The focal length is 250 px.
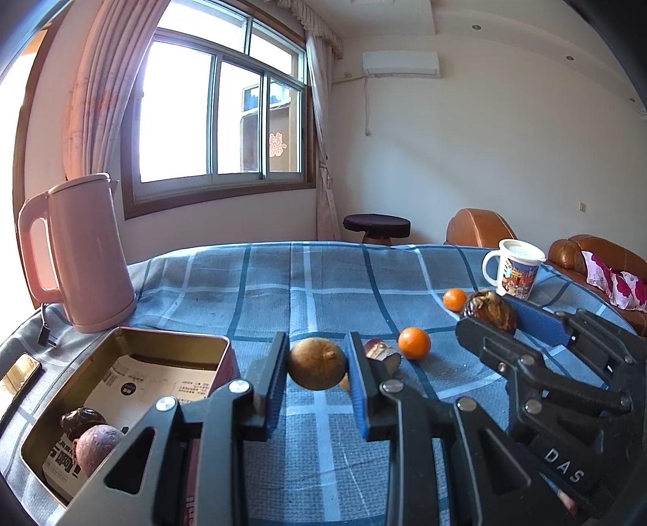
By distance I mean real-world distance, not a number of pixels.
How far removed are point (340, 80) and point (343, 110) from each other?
1.239 ft

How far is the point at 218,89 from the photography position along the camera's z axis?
111.7 cm

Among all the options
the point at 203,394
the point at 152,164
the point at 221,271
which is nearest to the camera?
the point at 203,394

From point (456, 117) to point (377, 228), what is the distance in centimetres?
144.2

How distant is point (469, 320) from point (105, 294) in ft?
1.393

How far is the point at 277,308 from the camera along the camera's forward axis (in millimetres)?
329

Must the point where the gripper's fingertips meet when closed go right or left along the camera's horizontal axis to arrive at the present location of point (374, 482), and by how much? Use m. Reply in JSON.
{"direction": "right", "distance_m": 0.039}

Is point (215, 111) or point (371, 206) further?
point (371, 206)

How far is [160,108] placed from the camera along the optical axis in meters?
0.867

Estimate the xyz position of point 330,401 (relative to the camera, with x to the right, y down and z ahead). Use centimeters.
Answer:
(1.3, 10.7, 19.3)

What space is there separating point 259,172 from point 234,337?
1.714 metres

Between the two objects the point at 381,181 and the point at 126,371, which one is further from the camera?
the point at 381,181

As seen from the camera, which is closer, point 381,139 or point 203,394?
point 203,394

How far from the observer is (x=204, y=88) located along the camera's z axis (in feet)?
3.482

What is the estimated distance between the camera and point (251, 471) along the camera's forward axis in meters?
0.129

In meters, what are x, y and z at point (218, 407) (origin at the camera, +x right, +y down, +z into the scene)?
(-0.031, 0.041, 0.065)

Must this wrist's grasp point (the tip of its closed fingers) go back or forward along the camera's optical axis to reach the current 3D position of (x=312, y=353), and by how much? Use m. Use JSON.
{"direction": "back", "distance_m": 0.029}

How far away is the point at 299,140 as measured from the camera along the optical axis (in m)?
2.053

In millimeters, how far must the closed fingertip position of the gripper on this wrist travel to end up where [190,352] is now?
155

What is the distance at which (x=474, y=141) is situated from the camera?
1741 mm

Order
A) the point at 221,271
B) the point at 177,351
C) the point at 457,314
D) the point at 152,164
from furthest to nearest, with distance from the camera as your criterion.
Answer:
1. the point at 152,164
2. the point at 221,271
3. the point at 457,314
4. the point at 177,351

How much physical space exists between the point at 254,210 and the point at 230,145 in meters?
0.496

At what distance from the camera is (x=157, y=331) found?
0.671 ft

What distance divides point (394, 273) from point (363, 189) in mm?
2240

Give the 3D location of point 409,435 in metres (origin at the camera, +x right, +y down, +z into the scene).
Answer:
(0.026, 0.044, 0.055)

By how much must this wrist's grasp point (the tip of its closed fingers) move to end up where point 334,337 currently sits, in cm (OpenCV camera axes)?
(2.1, 3.4, 14.6)

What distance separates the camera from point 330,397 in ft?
0.649
